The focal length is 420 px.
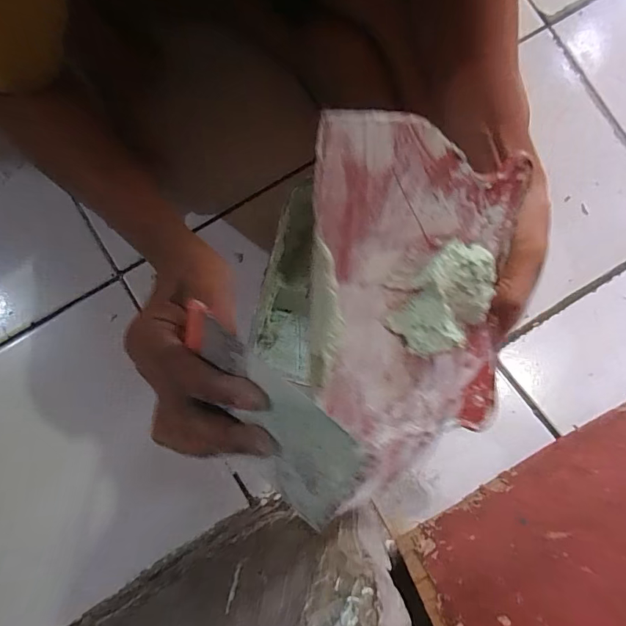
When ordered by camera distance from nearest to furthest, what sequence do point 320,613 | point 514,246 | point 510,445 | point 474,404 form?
point 320,613 → point 514,246 → point 474,404 → point 510,445

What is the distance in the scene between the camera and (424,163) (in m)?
0.189

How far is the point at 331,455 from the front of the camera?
0.173m

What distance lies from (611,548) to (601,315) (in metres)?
0.304

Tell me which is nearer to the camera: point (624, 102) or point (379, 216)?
point (379, 216)

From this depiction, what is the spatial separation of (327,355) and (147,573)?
404 millimetres

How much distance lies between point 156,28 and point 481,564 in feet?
1.880

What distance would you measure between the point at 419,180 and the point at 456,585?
268mm

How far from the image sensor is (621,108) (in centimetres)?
51.1

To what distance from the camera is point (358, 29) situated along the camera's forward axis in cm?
39.7

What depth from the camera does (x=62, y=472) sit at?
46.0 centimetres

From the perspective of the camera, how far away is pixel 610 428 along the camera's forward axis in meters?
0.368

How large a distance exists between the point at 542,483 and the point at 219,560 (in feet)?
0.975

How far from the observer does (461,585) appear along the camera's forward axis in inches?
11.24

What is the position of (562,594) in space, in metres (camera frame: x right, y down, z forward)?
(0.137, 0.154, 0.232)

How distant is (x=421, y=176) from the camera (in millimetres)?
192

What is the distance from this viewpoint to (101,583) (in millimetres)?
457

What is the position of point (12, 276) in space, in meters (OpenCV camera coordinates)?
(-0.333, -0.042, 0.483)

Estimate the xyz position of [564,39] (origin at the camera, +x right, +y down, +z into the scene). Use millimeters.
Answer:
(315, -342, 514)

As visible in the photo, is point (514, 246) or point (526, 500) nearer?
point (514, 246)

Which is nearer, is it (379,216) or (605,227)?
(379,216)

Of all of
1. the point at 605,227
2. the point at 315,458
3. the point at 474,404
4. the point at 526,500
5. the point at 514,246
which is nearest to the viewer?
the point at 315,458

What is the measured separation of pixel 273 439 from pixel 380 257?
99 mm
